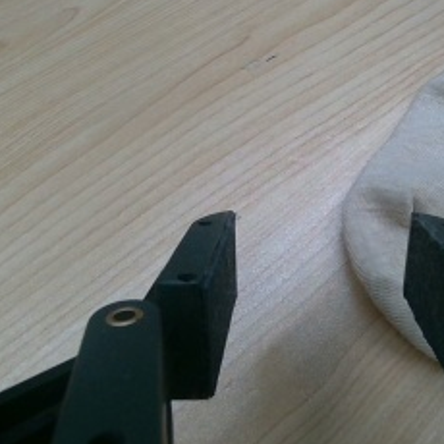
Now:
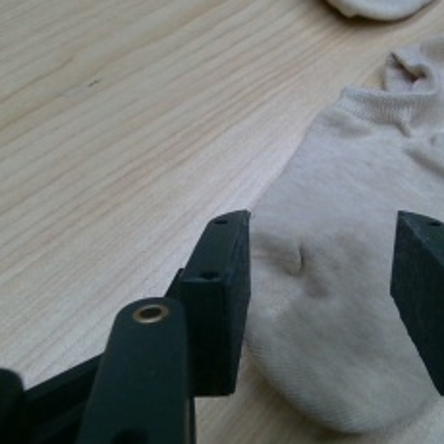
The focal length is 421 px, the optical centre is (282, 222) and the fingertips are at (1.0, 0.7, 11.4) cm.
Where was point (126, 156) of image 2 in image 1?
[309, 122]
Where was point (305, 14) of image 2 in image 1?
out of view
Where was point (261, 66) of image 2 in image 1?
[429, 43]
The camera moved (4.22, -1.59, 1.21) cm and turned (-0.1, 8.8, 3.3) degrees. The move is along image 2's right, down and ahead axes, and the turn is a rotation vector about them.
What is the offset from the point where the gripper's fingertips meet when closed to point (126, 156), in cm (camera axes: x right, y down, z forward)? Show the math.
Match in image 1: (309, 122)
Lens distortion: small
With the camera's turn undone = (309, 122) rotated by (0.1, -8.8, -3.3) degrees = (238, 121)
Parallax in x = 238 - 126 = 112 px
Pixels from centre = 238 - 282 = -44 px
Depth = (focal length * move right - pixels from centre * move ahead) / parallax = (421 * 4.22 - (-44) * 1.21) / 112 = (1776.62 - (-53.24)) / 112 = 1829.86 / 112 = 16.3 cm
Right of the camera = (x - centre x) * depth / focal length = (126 - 282) * 16.3 / 421 = -6.0 cm
Down from the camera = (y - centre y) * depth / focal length = (156 - 222) * 16.3 / 421 = -2.6 cm
From the fingertips = (right, down, depth) - fingertips = (-6.0, -2.6, 16.3) - (1.0, 0.7, 11.4) = (-7.0, -3.3, 4.9) cm
Would closing now pinch that exact spot? no
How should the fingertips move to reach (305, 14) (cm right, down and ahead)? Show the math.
Match in image 1: out of view, so can't triangulate
Depth by eye ≈ 21.3 cm
Right of the camera = (x - centre x) * depth / focal length = (305 - 282) * 21.3 / 421 = 1.2 cm
Down from the camera = (y - centre y) * depth / focal length = (14 - 222) * 21.3 / 421 = -10.5 cm
From the fingertips = (right, down, depth) - fingertips = (1.2, -10.5, 21.3) - (1.0, 0.7, 11.4) = (0.2, -11.2, 9.9) cm
Would closing now pinch that exact spot? no
